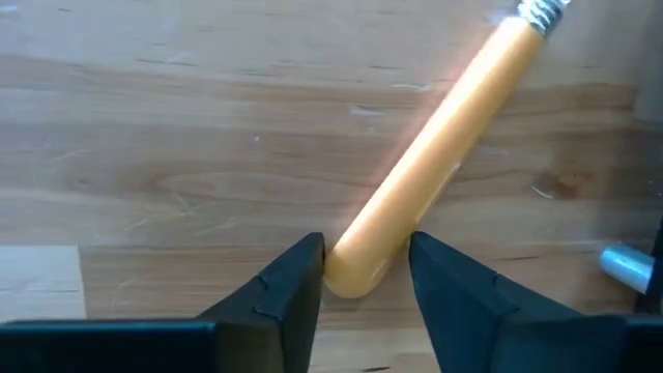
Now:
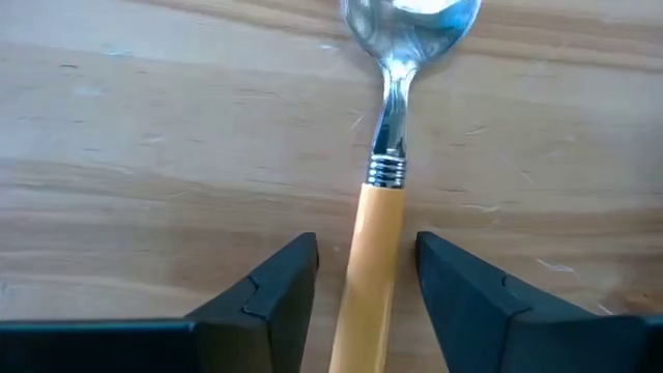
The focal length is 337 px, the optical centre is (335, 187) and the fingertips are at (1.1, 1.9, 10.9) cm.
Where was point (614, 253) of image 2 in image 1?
[547, 132]
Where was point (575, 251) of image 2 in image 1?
[509, 132]
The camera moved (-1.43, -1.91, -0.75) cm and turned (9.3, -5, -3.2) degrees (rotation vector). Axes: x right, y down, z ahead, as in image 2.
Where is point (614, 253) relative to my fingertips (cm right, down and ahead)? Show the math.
Same point in image 1: (547, 132)
Lens distortion: small
With the camera's turn undone = (547, 132) rotated by (-9.3, 5, 3.2) degrees = (589, 199)
Parallax in y = 199 - 253 = -54 px
Pixels from centre = 199 - 187 = 12 px
Depth = (focal length * move down - pixels from centre * move ahead) / parallax = (337 * (-1.91) - 12 * (-0.75)) / (-54) = (-643.67 - (-9)) / (-54) = -634.67 / (-54) = 11.8 cm
Right of the camera = (x - centre x) * depth / focal length = (614 - 335) * 11.8 / 337 = 9.8 cm
Down from the camera = (y - centre y) * depth / focal length = (253 - 187) * 11.8 / 337 = 2.3 cm
From the fingertips = (right, down, depth) - fingertips = (9.8, 2.3, 11.8) - (1.1, 1.9, 10.9) = (8.7, 0.4, 0.9) cm
Would closing now pinch that exact spot? no
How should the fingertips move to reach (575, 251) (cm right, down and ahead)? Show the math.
Same point in image 1: (509, 132)
Lens distortion: small
With the camera's turn undone = (509, 132) rotated by (-9.3, 5, 3.2) degrees = (547, 197)
Parallax in y = 197 - 251 = -54 px
Pixels from centre = 197 - 187 = 10 px
Depth = (focal length * move down - pixels from centre * move ahead) / parallax = (337 * (-1.91) - 10 * (-0.75)) / (-54) = (-643.67 - (-7.5)) / (-54) = -636.17 / (-54) = 11.8 cm
Right of the camera = (x - centre x) * depth / focal length = (575 - 335) * 11.8 / 337 = 8.4 cm
Down from the camera = (y - centre y) * depth / focal length = (251 - 187) * 11.8 / 337 = 2.2 cm
From the fingertips = (right, down, depth) - fingertips = (8.4, 2.2, 11.8) - (1.1, 1.9, 10.9) = (7.3, 0.3, 0.9) cm
Would closing now pinch that exact spot? no
